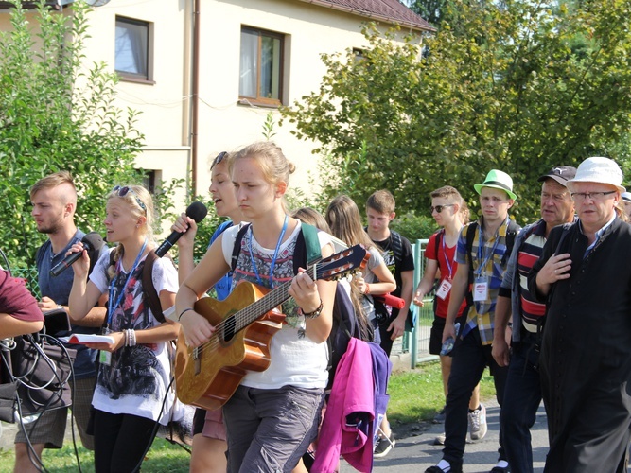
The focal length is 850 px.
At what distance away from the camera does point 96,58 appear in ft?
51.6

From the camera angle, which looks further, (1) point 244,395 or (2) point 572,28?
(2) point 572,28

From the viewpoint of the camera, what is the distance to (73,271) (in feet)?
17.3

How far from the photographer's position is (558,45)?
44.4ft

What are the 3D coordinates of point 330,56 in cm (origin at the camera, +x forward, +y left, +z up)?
(1562, -28, 331)

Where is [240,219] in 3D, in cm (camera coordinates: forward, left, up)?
(494, 43, 10)

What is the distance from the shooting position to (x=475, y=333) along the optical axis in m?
6.17

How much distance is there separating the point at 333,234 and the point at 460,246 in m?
0.99

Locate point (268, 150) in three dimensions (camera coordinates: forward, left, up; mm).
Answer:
(3873, 215, 390)

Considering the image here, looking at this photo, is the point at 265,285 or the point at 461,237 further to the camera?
the point at 461,237

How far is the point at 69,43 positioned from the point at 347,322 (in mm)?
5023

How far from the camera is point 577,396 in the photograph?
174 inches

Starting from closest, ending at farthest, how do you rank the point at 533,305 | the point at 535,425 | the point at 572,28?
the point at 533,305, the point at 535,425, the point at 572,28

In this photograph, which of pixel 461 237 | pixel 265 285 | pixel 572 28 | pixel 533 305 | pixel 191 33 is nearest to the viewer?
pixel 265 285

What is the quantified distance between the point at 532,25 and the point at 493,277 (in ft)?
28.4

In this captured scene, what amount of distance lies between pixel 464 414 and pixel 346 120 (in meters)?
9.42

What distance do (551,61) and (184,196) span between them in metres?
7.40

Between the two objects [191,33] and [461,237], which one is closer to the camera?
[461,237]

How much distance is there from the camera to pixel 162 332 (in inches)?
179

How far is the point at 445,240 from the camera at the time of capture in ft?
25.6

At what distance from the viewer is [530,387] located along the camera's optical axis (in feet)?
17.4

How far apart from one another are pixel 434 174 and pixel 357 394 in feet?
31.5

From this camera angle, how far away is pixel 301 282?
3.35 metres
